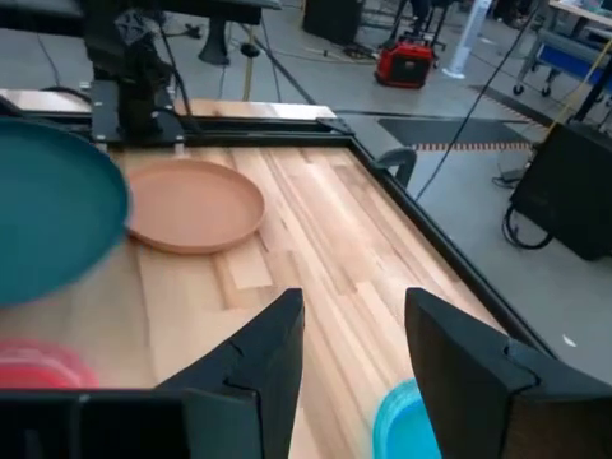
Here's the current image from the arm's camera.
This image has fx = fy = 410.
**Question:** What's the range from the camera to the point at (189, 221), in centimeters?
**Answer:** about 52.3cm

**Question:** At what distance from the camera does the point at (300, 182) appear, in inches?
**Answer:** about 25.5in

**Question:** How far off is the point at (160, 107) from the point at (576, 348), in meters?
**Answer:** about 1.811m

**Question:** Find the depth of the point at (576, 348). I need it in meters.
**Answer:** about 1.646m

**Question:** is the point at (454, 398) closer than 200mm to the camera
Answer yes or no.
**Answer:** yes

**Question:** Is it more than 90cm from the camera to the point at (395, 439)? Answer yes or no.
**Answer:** no

